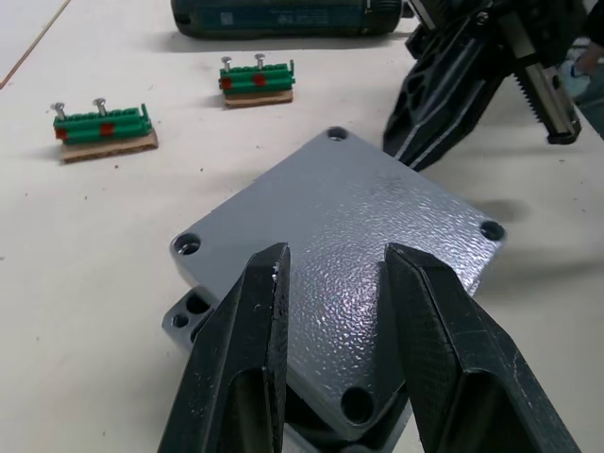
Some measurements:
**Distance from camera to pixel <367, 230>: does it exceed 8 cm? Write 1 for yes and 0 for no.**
1

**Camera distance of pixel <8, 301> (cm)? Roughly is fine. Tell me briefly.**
The depth is 15 cm.

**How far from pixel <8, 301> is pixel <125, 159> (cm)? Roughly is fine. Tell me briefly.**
It comes to 9 cm.

